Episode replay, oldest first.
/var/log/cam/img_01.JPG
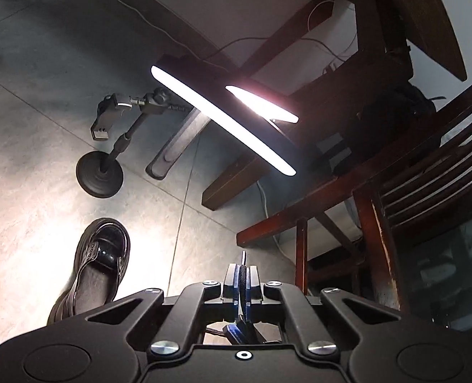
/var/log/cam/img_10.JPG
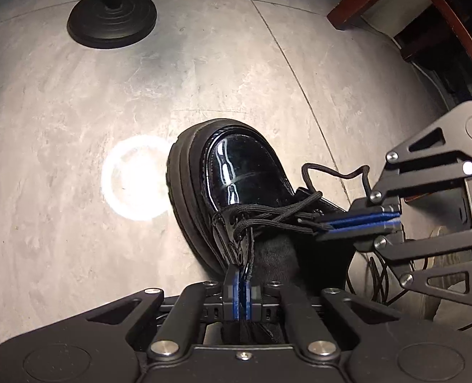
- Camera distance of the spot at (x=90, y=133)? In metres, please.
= 0.218
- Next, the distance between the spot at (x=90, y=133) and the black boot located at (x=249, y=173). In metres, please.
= 0.152
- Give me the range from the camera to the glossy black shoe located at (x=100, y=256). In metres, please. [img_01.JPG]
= 0.402
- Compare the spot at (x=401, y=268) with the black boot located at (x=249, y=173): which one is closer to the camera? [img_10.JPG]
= spot at (x=401, y=268)
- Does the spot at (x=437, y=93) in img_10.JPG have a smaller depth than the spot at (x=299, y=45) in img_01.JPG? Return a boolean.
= true
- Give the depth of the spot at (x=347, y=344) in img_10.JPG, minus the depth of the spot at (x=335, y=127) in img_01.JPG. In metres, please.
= -0.498
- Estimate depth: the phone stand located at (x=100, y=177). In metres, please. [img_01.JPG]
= 0.527
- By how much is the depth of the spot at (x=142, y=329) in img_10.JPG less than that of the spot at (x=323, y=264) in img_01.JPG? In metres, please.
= 0.832
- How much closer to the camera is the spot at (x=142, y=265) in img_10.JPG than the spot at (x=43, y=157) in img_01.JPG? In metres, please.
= 0.245
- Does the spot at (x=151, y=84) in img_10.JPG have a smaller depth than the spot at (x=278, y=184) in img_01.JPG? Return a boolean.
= true
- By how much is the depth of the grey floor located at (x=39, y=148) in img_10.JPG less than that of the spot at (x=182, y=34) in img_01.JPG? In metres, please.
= 0.856
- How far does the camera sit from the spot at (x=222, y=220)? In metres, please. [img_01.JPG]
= 0.785
